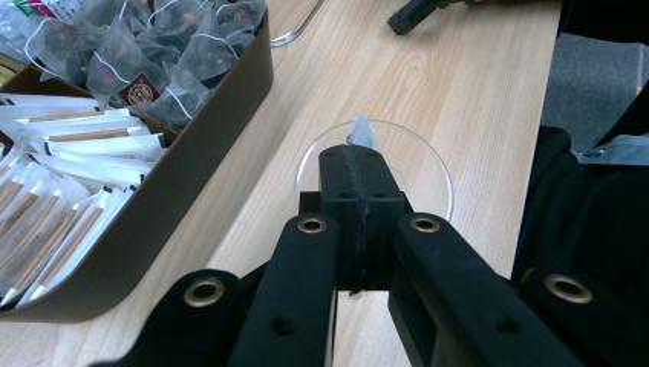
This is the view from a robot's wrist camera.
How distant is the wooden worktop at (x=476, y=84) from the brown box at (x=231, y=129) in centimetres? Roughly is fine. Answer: ~22 cm.
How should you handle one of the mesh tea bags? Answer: Pinch it lightly so the thin mesh doesn't tear and the string doesn't snag on the others.
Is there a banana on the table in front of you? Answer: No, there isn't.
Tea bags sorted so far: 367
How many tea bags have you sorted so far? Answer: You have sorted 367 tea bags so far.
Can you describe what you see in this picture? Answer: Black gripper jaws reach over a clear round item on a light wooden table, beside a dark brown box holding tea bags and paper-wrapped wooden sticks.
